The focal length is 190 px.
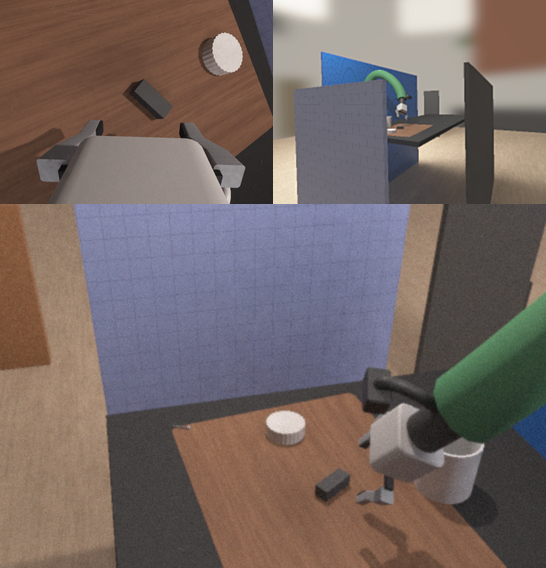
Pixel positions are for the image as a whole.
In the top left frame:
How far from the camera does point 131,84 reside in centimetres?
23.5

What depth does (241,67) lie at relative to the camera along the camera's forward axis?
309 millimetres

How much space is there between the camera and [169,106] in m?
0.232

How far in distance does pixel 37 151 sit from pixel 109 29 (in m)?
0.156

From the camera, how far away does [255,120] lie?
31.1cm

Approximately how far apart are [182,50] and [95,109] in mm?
146

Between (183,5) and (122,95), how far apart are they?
164mm

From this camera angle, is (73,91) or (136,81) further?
(136,81)

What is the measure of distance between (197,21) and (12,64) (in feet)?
0.807

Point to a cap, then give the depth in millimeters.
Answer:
[222,54], 268 millimeters

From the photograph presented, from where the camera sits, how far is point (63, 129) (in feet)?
0.663

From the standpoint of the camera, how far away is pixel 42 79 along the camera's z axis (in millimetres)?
199

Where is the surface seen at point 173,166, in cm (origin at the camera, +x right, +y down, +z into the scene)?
(1.4, 2.5, 7.3)

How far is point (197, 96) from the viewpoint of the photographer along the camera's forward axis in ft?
0.890

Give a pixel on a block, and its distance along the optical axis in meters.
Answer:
(151,99), 0.223 meters

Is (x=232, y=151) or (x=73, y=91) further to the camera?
(x=232, y=151)

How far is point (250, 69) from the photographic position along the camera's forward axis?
31.7cm

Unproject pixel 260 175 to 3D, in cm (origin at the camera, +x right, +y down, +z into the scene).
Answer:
(20.1, 11.9, 30.5)
